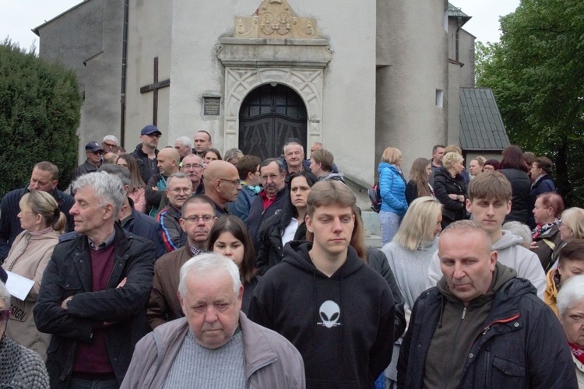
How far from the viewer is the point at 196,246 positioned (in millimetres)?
5543

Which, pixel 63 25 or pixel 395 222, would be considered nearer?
pixel 395 222

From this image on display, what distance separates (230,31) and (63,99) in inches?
214

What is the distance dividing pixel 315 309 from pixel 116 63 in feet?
61.8

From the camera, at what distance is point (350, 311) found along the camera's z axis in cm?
425

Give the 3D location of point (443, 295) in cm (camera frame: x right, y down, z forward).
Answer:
(84, 56, 409)

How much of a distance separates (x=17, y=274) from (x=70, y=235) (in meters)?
1.01

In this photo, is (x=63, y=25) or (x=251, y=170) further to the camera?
(x=63, y=25)

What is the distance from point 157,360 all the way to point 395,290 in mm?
2053

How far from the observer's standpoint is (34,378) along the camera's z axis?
3.67 meters

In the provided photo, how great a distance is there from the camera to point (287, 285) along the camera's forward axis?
170 inches

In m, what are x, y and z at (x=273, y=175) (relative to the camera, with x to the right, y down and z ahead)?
(-0.18, -0.19, 7.22)

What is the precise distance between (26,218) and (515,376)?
432 centimetres

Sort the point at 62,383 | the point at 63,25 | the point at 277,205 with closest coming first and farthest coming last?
the point at 62,383 < the point at 277,205 < the point at 63,25

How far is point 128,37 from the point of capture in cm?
2125

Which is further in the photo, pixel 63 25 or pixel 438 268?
pixel 63 25

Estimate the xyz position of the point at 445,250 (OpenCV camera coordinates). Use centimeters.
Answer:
(82, 30, 396)

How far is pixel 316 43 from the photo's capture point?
16.9 m

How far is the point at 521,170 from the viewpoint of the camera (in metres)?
10.7

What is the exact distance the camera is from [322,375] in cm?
419

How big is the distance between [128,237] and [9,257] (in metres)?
1.63

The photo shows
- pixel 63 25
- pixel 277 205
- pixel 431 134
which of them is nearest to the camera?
pixel 277 205

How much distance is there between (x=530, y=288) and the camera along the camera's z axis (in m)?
3.95
